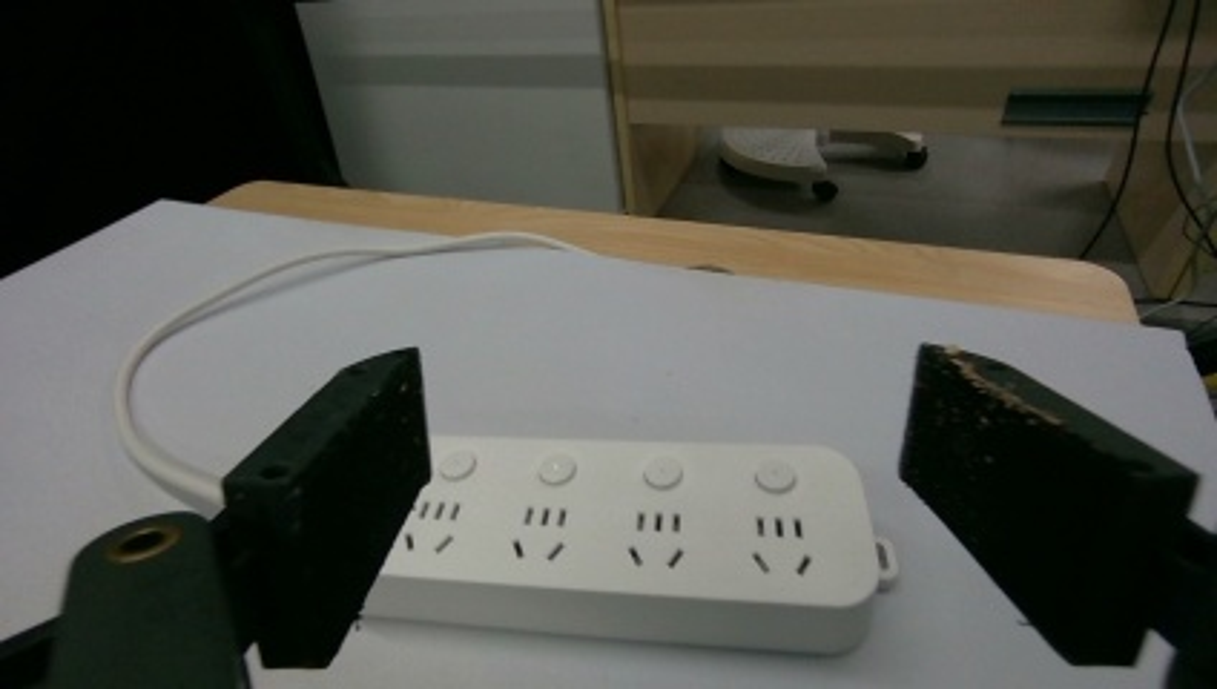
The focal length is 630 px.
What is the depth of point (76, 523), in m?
0.302
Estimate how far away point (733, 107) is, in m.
1.393
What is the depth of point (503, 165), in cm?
154.0
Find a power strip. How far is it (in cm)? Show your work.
Location: (644, 541)
Opposite edges: (626, 639), (640, 444)
Span in pixels = sqrt((640 - 626)^2 + (639 - 444)^2) = 196 px
Physical span ≈ 7.3 cm
Distance = focal length * physical span / span in pixels = 630 * 7.3 / 196 = 23.5 cm
